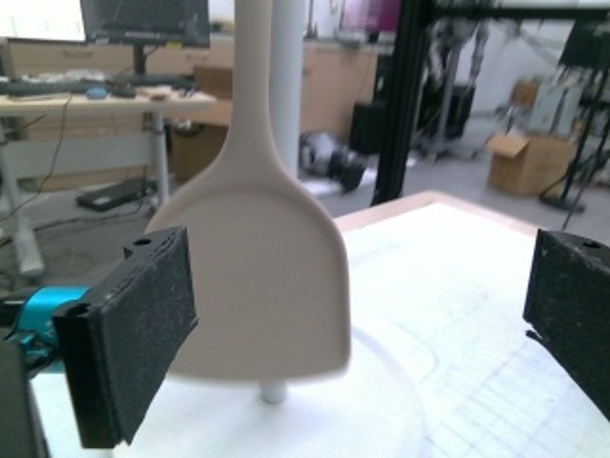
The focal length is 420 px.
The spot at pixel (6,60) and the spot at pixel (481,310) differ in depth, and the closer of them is the spot at pixel (481,310).
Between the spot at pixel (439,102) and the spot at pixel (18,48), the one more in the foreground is the spot at pixel (18,48).
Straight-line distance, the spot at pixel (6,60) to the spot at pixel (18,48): 0.3 m.
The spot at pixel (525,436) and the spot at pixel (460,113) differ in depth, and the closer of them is the spot at pixel (525,436).
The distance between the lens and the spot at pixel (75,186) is 2.3 m.
